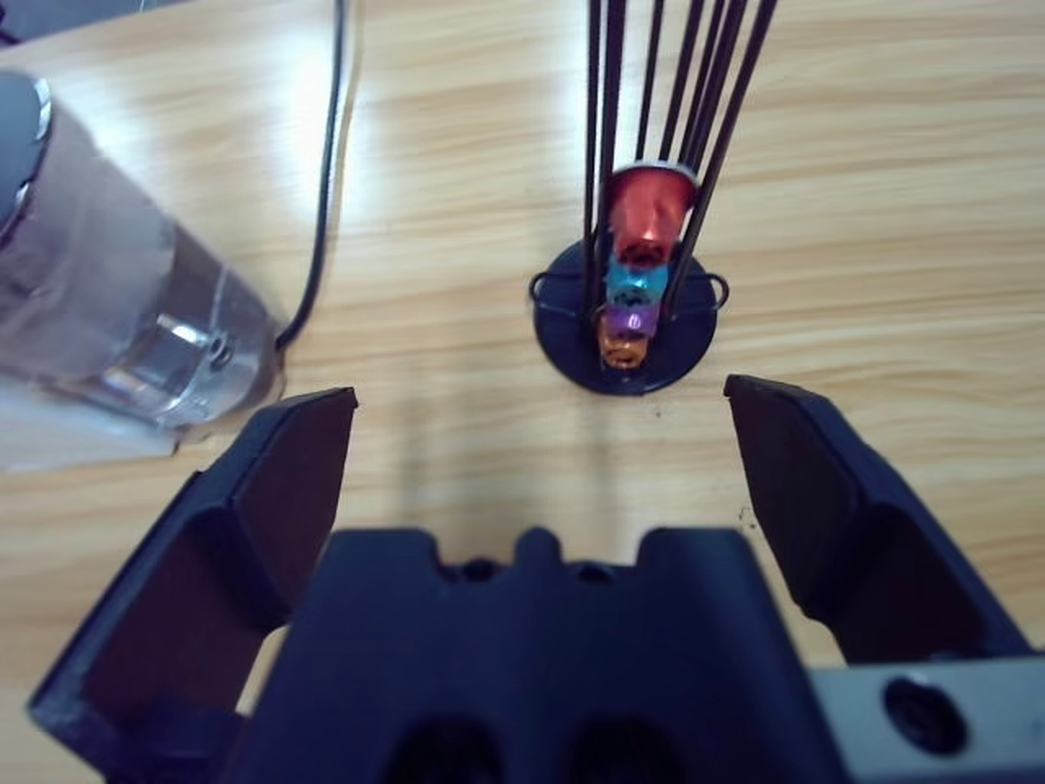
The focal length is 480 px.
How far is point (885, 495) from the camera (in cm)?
7.0
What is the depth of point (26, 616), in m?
0.278
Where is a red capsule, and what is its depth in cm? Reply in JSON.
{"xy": [650, 195], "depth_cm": 16.4}
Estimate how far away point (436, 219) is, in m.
0.334
